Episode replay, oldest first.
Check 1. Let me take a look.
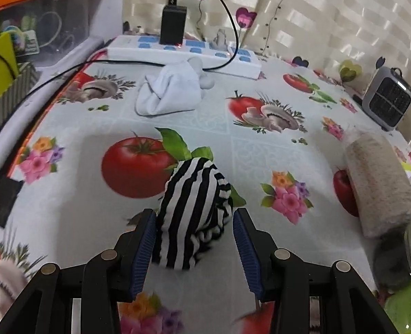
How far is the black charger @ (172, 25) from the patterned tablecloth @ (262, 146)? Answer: Roughly 23.1 centimeters in a straight line.
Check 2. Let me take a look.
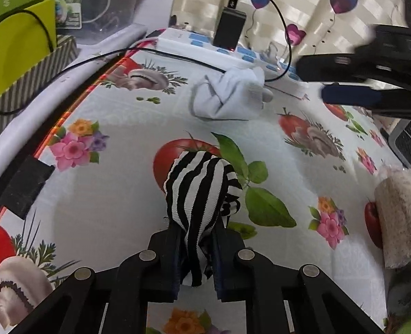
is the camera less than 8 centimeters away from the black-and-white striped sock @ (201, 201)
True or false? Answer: false
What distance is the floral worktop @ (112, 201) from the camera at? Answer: It's 13.6 centimeters away.
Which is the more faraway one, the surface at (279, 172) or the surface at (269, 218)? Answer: My answer is the surface at (279, 172).
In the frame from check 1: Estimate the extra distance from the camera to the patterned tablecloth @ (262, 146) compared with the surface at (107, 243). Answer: That's about 9.3 centimeters.
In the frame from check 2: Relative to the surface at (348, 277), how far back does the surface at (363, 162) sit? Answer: 12.3 centimeters.
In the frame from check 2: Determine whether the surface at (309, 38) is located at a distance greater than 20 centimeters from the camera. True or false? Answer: true
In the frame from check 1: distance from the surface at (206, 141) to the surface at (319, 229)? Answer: Around 14.3 centimeters, point to point.
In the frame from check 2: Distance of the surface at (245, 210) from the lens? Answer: About 16.1 centimeters from the camera.
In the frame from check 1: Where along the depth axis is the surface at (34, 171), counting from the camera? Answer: 14.9 centimeters or so.
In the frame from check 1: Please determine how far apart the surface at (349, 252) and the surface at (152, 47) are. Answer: It comes to 38.0 centimeters.
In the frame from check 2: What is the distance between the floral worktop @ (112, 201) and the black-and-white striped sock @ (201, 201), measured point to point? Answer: It comes to 7.4 centimeters.
